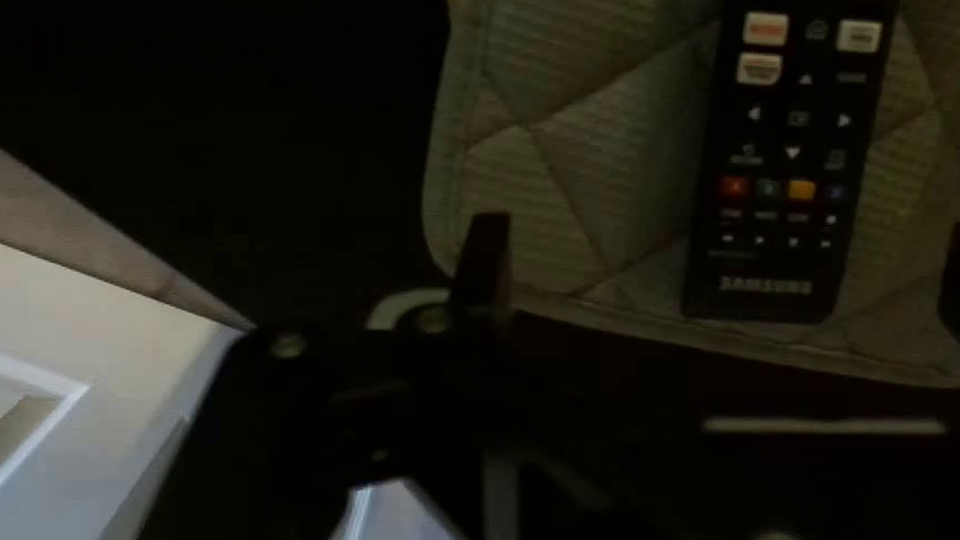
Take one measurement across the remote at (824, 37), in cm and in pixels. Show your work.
Real size ≈ 4.2 cm
Opposite edges: (722, 22), (888, 47)
Size in pixels = √((888 - 722)² + (47 - 22)²) = 168 px
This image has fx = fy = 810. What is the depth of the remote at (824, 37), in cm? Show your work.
Distance = focal length × real size / size in pixels = 810 × 4.2 / 168 = 20.2 cm
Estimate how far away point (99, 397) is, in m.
0.844
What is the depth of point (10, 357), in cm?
84.6
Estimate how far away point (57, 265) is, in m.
1.006
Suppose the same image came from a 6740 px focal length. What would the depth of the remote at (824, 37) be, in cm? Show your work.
Distance = focal length × real size / size in pixels = 6740 × 4.2 / 168 = 168.5 cm
